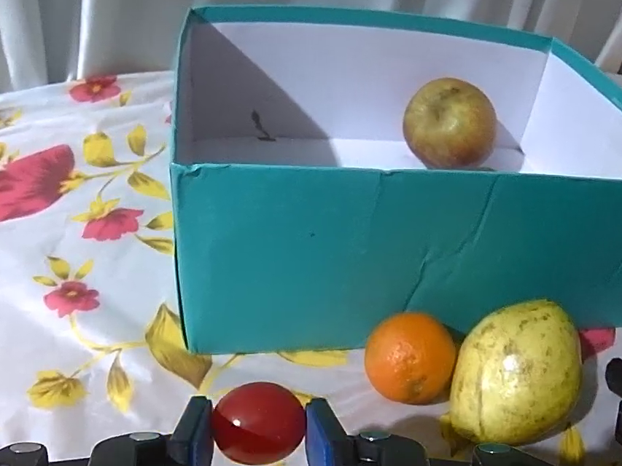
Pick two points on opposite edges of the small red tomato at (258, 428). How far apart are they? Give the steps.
Real size ≈ 2.1 cm
Endpoints: (258, 381), (258, 465)
Size in pixels = 465 - 381 = 84 px
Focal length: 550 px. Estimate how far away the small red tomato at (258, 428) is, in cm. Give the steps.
Distance = focal length · real size / size in pixels = 550 · 2.1 / 84 = 13.8 cm
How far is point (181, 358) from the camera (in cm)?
26.2
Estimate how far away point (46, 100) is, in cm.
43.2
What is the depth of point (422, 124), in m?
0.36
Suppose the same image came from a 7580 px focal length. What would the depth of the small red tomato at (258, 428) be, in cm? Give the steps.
Distance = focal length · real size / size in pixels = 7580 · 2.1 / 84 = 189.5 cm
